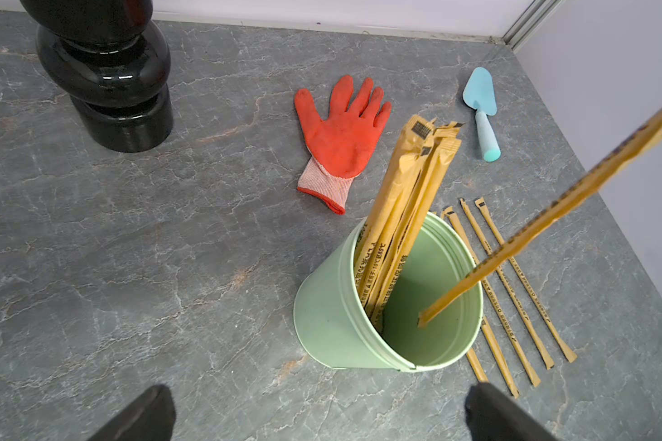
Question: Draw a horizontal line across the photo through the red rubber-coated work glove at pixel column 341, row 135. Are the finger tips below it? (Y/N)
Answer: Y.

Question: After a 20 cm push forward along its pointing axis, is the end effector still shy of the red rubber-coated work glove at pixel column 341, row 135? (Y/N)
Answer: Y

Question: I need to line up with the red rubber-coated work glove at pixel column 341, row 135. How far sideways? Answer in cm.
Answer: Around 3.9 cm to the right.

